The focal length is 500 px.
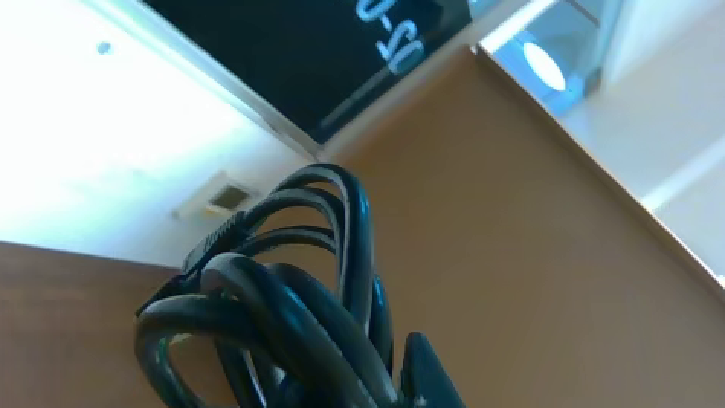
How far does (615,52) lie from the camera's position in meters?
1.651

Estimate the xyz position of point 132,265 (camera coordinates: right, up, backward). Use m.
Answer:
(-0.435, -0.115, -0.953)

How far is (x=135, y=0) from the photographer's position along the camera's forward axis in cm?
59.2

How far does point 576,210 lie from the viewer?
0.896m

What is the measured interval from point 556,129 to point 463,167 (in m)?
0.192

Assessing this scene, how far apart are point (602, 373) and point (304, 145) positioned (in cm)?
69.4

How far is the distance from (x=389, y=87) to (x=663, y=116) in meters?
1.369

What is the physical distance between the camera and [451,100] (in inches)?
40.83

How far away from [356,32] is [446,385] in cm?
87.1

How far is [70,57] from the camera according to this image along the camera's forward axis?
0.564 meters

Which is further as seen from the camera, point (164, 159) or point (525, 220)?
point (525, 220)

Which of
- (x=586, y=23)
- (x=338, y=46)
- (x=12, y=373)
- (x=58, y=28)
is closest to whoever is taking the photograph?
(x=58, y=28)

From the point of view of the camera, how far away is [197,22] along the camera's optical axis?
2.222ft

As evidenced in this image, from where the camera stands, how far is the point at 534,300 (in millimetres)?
893

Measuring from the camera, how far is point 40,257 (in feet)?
2.519

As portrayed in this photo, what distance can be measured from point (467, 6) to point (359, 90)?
28.2 centimetres

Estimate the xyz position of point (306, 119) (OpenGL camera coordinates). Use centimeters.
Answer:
(-11.4, 17.1, -100.5)

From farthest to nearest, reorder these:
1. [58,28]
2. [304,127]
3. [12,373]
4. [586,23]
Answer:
[586,23] > [304,127] > [12,373] > [58,28]

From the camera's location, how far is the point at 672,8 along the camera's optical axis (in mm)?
1601

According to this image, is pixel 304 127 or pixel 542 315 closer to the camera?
pixel 542 315

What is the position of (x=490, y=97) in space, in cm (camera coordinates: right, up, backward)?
(26.4, 22.0, -100.5)

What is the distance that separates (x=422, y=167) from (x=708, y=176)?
4.569 ft

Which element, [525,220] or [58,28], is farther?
[525,220]
